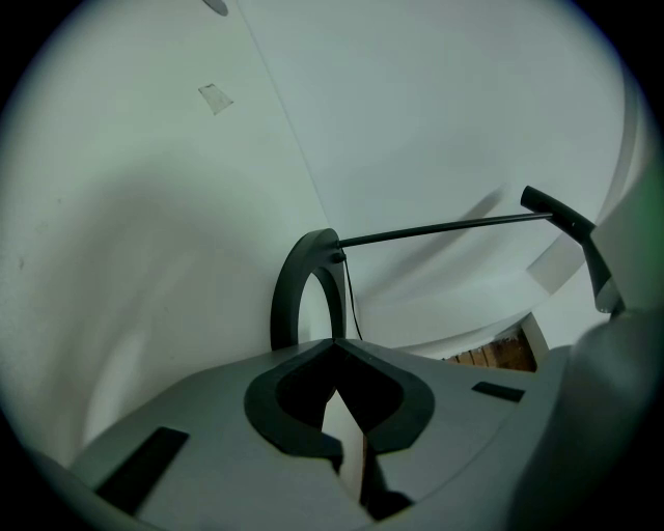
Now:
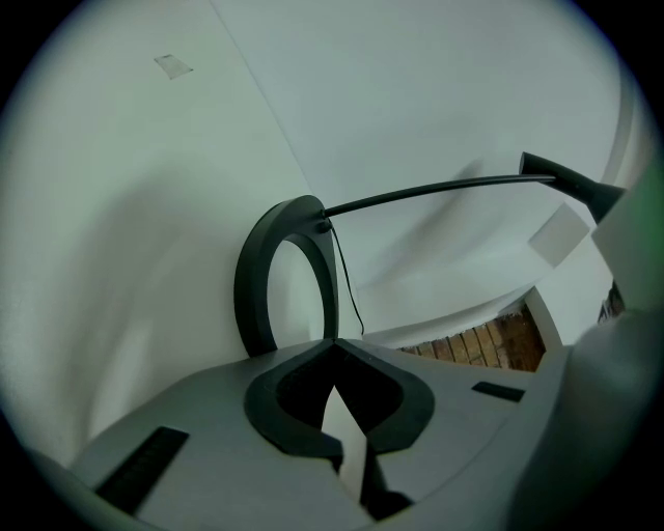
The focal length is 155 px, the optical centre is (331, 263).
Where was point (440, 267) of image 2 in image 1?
[441, 291]
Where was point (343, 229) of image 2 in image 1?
[352, 255]
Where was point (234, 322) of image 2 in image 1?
[271, 344]
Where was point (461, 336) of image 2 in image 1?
[457, 358]
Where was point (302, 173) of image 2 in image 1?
[320, 201]
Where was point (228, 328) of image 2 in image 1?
[267, 349]
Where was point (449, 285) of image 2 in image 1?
[449, 309]
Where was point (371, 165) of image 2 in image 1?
[384, 198]
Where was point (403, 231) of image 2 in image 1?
[407, 258]
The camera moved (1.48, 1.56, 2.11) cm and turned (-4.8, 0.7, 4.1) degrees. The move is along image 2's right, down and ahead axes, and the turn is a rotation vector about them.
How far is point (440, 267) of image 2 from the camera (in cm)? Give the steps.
Match in image 1: (441, 291)
Lens distortion: too large to triangulate
Estimated depth: about 41.1 cm
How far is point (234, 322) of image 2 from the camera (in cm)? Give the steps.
Match in image 1: (271, 344)
Lens distortion: too large to triangulate
Estimated depth: about 7.0 cm
